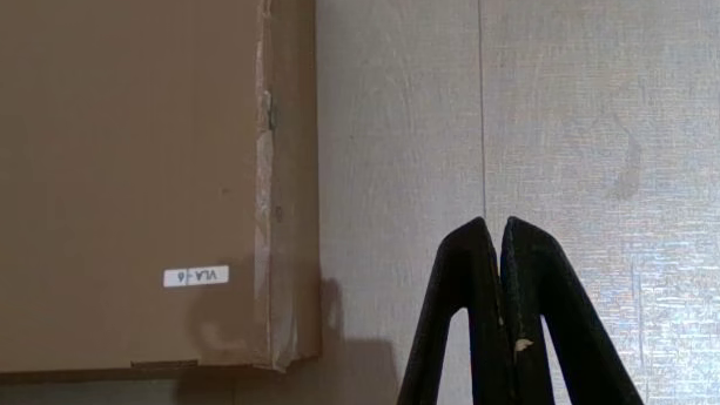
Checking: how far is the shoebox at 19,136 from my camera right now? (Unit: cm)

About 54.7 cm.

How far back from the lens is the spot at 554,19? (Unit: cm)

Close to 67.5 cm.

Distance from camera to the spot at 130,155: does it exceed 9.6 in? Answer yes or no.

Yes.

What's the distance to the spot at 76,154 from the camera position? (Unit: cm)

Estimated at 53.7 cm.

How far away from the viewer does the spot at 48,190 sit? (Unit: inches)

21.0 in.

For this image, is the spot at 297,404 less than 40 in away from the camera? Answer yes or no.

Yes.

